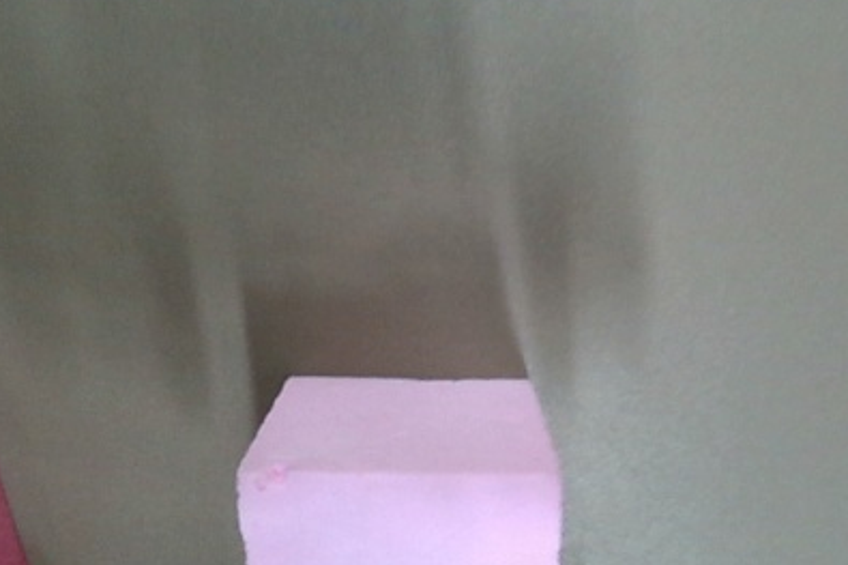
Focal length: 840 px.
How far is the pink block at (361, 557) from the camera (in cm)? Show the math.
Real size: about 5.6 cm
Edge pixels: (247, 557), (557, 557)
Size in the image = 557 - 247 = 310 px
Distance = focal length * real size / size in the image = 840 * 5.6 / 310 = 15.2 cm
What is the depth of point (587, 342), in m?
0.217
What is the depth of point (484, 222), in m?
0.208
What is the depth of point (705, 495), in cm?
22.8
